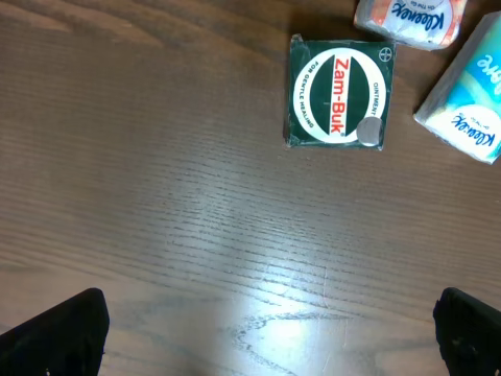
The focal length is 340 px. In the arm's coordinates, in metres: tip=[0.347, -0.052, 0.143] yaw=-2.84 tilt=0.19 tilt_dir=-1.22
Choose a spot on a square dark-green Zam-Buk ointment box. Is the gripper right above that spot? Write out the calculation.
Square dark-green Zam-Buk ointment box: pixel (340, 87)
Spot straight below the gripper: (268, 180)
Gap right in the picture ≈ 0.043 m
Gap up in the picture ≈ 0.063 m
Picture right, in the arm's axes = (cos(yaw), sin(yaw)) = (cos(-2.84), sin(-2.84)) = (-0.955, -0.297)
Picture up, in the arm's axes = (-sin(yaw), cos(yaw)) = (0.297, -0.955)
Move = gap right × picture right + gap up × picture up = 0.043 × (-0.955, -0.297) + 0.063 × (0.297, -0.955) = (-0.022, -0.073) m
Target = tip + move = (0.347, -0.052) + (-0.022, -0.073) = (0.325, -0.125) m
Length of the move = √((-0.022)² + (-0.073)²) = 0.076 m
Lined up (within 0.02 m)? 0.076 ≥ 0.02, so no
